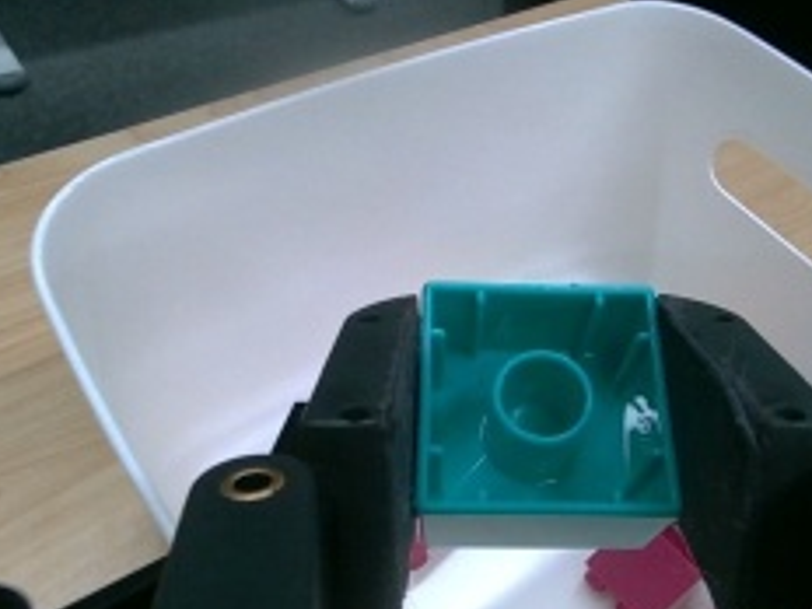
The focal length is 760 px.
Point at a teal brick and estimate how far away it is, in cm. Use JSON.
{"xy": [544, 407], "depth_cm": 10.3}
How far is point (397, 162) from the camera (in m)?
0.266
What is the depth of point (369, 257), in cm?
29.0
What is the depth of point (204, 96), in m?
1.460
